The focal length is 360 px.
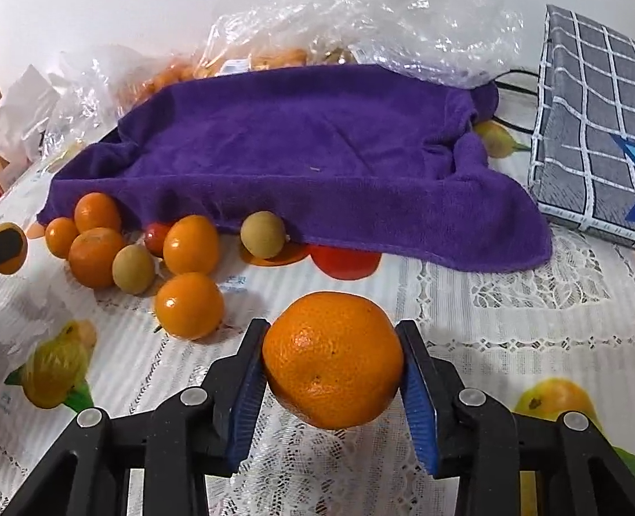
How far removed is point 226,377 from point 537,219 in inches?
6.49

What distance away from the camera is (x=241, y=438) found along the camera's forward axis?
7.4 cm

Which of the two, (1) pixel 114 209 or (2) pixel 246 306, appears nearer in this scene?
(2) pixel 246 306

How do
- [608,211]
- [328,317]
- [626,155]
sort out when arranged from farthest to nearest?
[626,155]
[608,211]
[328,317]

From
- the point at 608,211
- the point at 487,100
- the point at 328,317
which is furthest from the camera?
the point at 487,100

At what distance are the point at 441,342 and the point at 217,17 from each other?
50.7cm

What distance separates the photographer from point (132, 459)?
6.5cm

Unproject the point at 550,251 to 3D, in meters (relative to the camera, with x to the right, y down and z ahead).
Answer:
(0.123, -0.002, 0.161)

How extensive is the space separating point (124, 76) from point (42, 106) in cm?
27.4

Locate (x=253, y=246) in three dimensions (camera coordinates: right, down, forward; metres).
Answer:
(-0.034, -0.006, 0.189)

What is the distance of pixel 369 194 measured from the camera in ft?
0.57

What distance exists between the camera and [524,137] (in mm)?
255

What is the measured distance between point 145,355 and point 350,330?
0.12m

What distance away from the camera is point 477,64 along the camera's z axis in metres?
0.26

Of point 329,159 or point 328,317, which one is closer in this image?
point 328,317

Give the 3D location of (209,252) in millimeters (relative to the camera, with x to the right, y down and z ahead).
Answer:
(-58, -3, 185)

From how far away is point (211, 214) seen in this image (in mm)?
206

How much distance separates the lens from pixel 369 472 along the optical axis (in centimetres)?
11.1

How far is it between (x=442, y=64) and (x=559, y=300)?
9.30 inches

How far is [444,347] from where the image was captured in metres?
0.14

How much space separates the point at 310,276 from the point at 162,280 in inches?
3.51

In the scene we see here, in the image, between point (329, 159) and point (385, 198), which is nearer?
point (385, 198)

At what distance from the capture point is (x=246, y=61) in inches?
15.81
